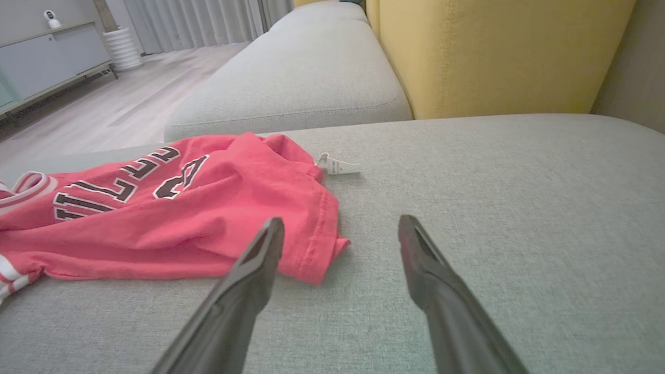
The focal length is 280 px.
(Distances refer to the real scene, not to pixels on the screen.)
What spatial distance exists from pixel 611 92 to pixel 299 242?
606mm

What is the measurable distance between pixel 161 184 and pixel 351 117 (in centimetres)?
38.6

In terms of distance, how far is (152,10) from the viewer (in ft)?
10.86

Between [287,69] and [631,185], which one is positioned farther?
[287,69]

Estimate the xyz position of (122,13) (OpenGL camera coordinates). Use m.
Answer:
(-2.348, 1.946, -3.202)

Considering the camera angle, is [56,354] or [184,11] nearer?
[56,354]

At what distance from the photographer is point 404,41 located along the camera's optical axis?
0.71 m

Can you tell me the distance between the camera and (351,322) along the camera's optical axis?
0.572 feet

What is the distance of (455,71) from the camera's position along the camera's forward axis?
1.585 ft

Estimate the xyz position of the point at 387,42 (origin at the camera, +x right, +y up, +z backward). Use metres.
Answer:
(0.195, 0.513, -1.024)

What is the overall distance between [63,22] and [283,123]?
328.1 cm

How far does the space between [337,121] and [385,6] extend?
75.9 centimetres

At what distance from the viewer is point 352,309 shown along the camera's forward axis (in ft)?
0.59

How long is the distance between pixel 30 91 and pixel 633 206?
295.4 cm

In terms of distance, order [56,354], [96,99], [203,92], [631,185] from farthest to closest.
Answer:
1. [96,99]
2. [203,92]
3. [631,185]
4. [56,354]

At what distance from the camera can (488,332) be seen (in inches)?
2.39

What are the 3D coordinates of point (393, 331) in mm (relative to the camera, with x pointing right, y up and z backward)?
(37, -89, -167)

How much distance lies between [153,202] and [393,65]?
81.4 centimetres

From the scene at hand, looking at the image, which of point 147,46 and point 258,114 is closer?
point 258,114

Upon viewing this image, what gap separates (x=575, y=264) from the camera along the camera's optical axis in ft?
0.61

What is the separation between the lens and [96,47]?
248.9 cm

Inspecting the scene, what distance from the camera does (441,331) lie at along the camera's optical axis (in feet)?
0.22

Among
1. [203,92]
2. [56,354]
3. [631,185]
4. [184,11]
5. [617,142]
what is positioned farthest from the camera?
[184,11]
